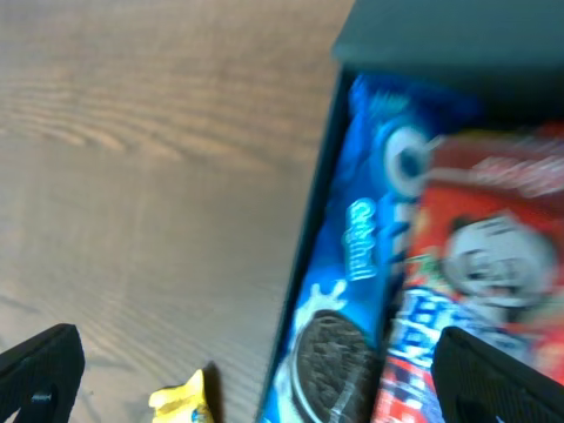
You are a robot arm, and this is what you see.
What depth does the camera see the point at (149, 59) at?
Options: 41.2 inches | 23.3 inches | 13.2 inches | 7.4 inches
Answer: 13.2 inches
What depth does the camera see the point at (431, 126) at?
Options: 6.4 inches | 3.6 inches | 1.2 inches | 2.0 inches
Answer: 6.4 inches
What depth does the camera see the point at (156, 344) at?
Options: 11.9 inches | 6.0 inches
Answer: 11.9 inches
